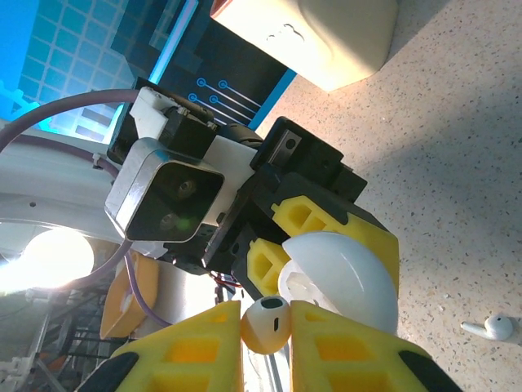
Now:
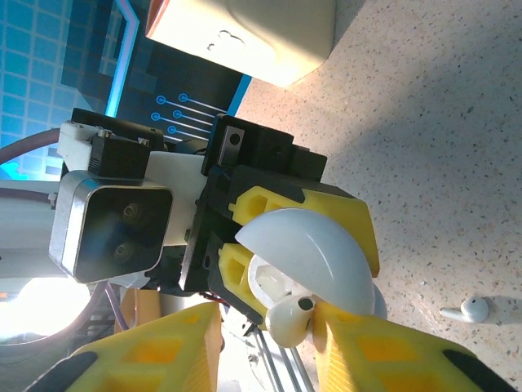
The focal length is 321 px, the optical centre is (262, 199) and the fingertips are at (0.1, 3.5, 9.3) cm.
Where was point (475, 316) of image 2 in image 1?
[499, 333]
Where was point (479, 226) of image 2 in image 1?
[514, 250]
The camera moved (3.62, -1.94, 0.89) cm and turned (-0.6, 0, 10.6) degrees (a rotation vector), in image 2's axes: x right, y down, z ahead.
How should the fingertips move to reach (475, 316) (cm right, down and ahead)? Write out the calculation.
Match in image 1: (499, 333)
Lens distortion: small
Without the rotation = (499, 333) rotated by (0.6, 0, -10.6) degrees = (518, 283)
Disparity in x = 518 − 475 = 43 px
Pixels from centre = 518 − 262 = 256 px
Depth = (focal length × move right − pixels from centre × move ahead) ÷ disparity = (321 × 3.62 − 256 × 0.89) ÷ 43 = (1162.02 − 227.84) ÷ 43 = 934.18 ÷ 43 = 21.7 cm
Right of the camera ≈ 14.7 cm
Down from the camera ≈ 8.0 cm
Offset = (right, down, depth) − fingertips = (14.7, 8.0, 21.7) − (0.1, 3.5, 9.3) = (14.6, 4.5, 12.4) cm
Between the fingers? no
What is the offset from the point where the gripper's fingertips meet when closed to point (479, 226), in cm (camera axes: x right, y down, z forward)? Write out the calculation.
Match in image 1: (514, 250)
Lens distortion: small
Without the rotation = (514, 250) rotated by (0.6, 0, -10.6) degrees = (519, 199)
Disparity in x = 519 − 479 = 40 px
Pixels from centre = 519 − 262 = 257 px
Depth = (focal length × move right − pixels from centre × move ahead) ÷ disparity = (321 × 3.62 − 257 × 0.89) ÷ 40 = (1162.02 − 228.73) ÷ 40 = 933.29 ÷ 40 = 23.3 cm
Right of the camera ≈ 16.1 cm
Down from the camera ≈ 2.0 cm
Offset = (right, down, depth) − fingertips = (16.1, 2.0, 23.3) − (0.1, 3.5, 9.3) = (16.0, -1.5, 14.0) cm
Between the fingers? no
